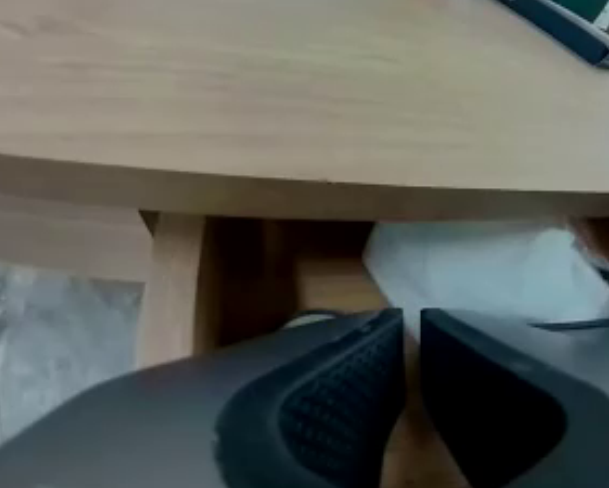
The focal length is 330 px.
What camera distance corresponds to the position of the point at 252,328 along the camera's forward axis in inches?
6.15

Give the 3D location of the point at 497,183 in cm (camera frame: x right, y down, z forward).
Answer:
(5.1, -1.5, 7.6)

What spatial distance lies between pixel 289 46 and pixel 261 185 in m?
0.063

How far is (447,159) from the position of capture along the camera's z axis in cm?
8.0

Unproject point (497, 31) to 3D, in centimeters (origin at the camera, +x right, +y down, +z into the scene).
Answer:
(11.8, -13.4, 15.3)

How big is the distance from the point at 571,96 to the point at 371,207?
0.134m

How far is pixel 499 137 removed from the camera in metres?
0.088

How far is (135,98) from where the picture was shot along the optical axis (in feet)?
0.268

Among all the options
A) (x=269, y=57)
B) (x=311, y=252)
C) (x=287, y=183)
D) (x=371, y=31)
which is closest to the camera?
(x=287, y=183)

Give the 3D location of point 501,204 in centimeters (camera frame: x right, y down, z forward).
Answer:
(5.4, -0.9, 7.9)

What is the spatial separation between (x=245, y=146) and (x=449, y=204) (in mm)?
53

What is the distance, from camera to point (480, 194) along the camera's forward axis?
0.076 metres

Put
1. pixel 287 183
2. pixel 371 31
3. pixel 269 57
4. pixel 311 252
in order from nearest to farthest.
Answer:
pixel 287 183, pixel 269 57, pixel 371 31, pixel 311 252

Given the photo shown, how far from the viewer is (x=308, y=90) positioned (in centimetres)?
9.1

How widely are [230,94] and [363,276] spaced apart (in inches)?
4.14

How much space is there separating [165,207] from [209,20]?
0.080 meters

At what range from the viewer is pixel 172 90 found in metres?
0.085

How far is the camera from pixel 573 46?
0.164m

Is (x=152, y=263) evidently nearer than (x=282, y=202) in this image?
No

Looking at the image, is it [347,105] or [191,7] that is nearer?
[347,105]

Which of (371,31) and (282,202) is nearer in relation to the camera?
(282,202)

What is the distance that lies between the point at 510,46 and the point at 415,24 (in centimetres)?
6.5

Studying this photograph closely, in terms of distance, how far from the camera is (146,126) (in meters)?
0.077
